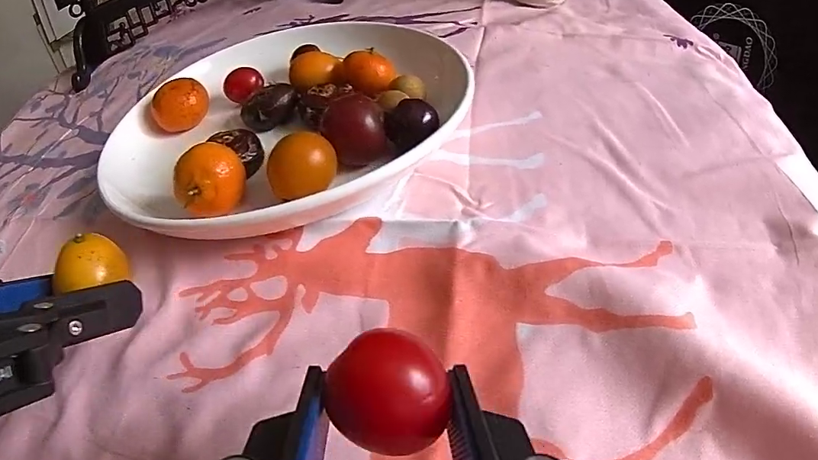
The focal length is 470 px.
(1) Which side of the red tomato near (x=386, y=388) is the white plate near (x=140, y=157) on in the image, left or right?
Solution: left
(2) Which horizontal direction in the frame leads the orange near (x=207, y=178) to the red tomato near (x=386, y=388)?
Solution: right
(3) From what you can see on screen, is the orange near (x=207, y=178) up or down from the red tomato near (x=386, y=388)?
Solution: up
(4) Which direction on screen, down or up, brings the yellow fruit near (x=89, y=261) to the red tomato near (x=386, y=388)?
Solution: down
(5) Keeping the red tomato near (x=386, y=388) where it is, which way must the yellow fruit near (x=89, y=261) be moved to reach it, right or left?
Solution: right
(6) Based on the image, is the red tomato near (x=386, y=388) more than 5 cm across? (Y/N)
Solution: N
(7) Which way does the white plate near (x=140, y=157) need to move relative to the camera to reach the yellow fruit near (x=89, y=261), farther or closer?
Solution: closer
